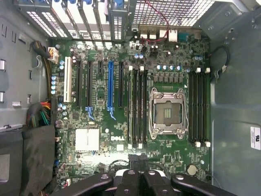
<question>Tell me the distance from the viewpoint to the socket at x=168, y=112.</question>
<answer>33.0 cm</answer>
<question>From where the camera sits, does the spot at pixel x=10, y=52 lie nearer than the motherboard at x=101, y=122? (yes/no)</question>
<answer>Yes</answer>
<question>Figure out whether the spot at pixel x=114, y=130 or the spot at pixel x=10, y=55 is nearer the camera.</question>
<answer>The spot at pixel x=10, y=55</answer>
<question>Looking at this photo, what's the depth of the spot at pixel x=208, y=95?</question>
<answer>34.0 cm</answer>
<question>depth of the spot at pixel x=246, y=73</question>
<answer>24.5 cm</answer>
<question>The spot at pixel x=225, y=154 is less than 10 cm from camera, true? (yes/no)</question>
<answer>No</answer>
